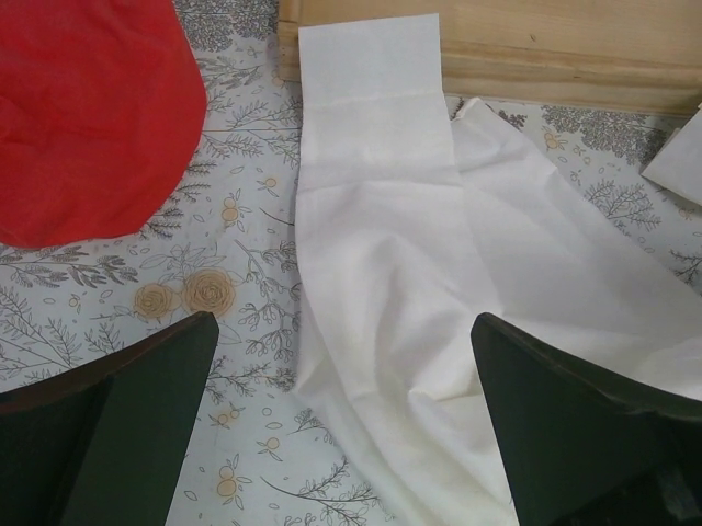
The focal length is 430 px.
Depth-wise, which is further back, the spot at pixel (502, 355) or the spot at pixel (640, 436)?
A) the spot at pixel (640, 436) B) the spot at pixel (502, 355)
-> B
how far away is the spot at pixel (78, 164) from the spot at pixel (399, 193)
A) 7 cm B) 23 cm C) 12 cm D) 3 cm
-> B
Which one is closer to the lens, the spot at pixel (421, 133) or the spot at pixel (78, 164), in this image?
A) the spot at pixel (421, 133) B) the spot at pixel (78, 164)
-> B
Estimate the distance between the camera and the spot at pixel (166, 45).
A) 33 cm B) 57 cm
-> A
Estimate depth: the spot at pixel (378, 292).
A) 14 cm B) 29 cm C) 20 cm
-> B
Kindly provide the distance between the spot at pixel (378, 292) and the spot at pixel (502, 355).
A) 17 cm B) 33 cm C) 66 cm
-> A
